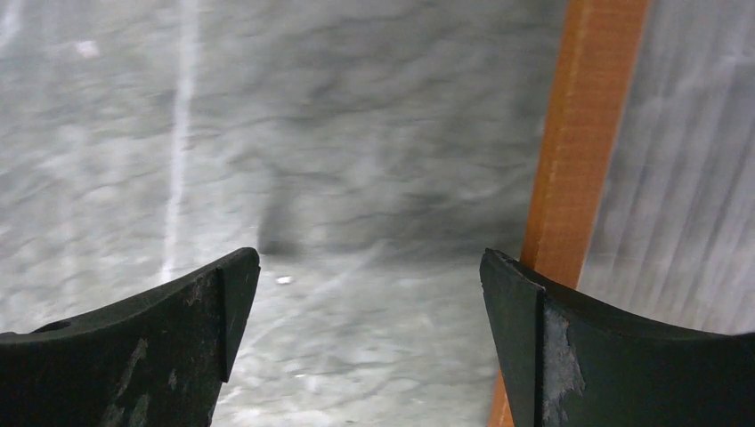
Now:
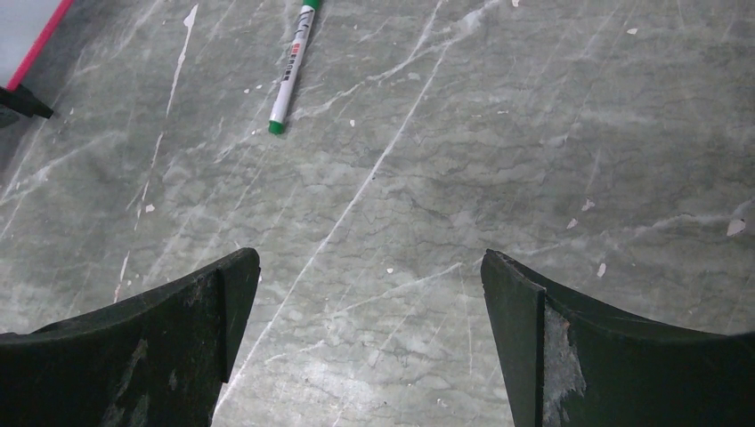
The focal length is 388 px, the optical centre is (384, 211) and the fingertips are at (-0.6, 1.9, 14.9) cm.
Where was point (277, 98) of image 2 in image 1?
out of view
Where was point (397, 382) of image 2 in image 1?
[360, 394]
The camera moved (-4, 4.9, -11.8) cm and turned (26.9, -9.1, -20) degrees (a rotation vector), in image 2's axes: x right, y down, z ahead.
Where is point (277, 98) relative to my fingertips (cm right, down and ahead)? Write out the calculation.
In image 1: out of view, so can't triangulate
Depth ≈ 28.4 cm
Right of the camera = (x − centre x) × depth ÷ focal length = (277 − 384) × 28.4 ÷ 388 = -7.8 cm
Down from the camera = (y − centre y) × depth ÷ focal length = (98 − 211) × 28.4 ÷ 388 = -8.3 cm
From the fingertips = (right, down, depth) − fingertips = (-7.8, -8.3, 28.4) − (-0.6, 1.9, 14.9) = (-7.2, -10.2, 13.5) cm
Between the fingers? no
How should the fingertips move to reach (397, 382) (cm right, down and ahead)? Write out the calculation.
In image 1: (360, 394)
Lens distortion: small
Corrected for the turn = (360, 394) rotated by (-26.9, 9.1, 20) degrees = (296, 679)
Parallax in y = 679 − 382 = 297 px
Pixels from centre = 679 − 211 = 468 px
Depth = (focal length × move down − pixels from centre × move ahead) ÷ parallax = (388 × 4.9 − 468 × (-11.8)) ÷ 297 = (1901.2 − (-5522.4)) ÷ 297 = 7423.6 ÷ 297 = 25.0 cm
Right of the camera = (x − centre x) × depth ÷ focal length = (397 − 384) × 25.0 ÷ 388 = 0.8 cm
Down from the camera = (y − centre y) × depth ÷ focal length = (382 − 211) × 25.0 ÷ 388 = 11.0 cm
From the fingertips = (right, down, depth) − fingertips = (0.8, 11.0, 25.0) − (-0.6, 1.9, 14.9) = (1.4, 9.1, 10.1) cm
Between the fingers? no
